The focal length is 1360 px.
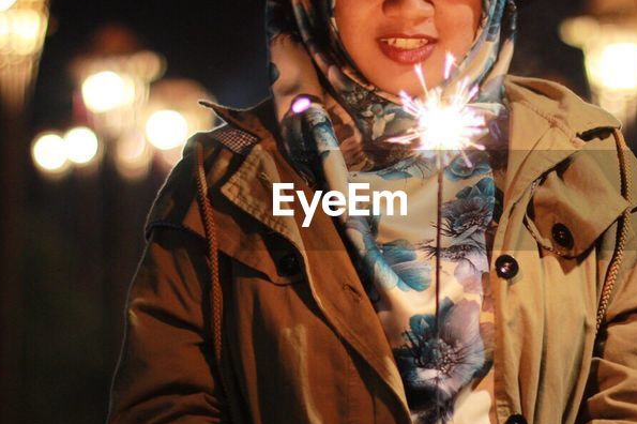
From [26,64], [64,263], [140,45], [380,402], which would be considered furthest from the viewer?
[64,263]

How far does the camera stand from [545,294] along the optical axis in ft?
7.05

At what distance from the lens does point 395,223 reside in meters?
2.21

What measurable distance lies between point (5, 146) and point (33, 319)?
20.2 feet

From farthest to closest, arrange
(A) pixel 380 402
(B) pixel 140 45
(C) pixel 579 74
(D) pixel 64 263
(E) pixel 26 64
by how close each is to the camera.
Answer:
(D) pixel 64 263 > (E) pixel 26 64 > (B) pixel 140 45 > (C) pixel 579 74 > (A) pixel 380 402

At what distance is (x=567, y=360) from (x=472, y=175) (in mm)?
342

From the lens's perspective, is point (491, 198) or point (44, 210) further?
point (44, 210)

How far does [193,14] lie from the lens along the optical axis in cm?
307

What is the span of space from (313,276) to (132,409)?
0.35m

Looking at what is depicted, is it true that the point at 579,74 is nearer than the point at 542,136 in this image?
No

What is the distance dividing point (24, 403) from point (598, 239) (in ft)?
26.4

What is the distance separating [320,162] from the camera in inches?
88.1

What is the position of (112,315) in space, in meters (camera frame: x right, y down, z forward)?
(-1.43, 0.72, 9.64)

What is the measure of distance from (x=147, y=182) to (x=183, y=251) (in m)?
1.49

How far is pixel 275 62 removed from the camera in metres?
2.33

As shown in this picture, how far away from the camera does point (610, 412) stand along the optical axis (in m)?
2.13

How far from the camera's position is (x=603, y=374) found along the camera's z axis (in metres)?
2.15

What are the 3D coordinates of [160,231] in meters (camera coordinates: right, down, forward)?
(-0.26, 0.03, 2.24)

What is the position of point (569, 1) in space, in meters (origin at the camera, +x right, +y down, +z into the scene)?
(0.49, -0.41, 2.63)

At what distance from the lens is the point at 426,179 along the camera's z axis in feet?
7.33

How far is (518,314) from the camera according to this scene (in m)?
2.13

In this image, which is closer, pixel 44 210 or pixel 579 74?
pixel 579 74

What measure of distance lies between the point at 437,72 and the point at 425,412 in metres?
0.57
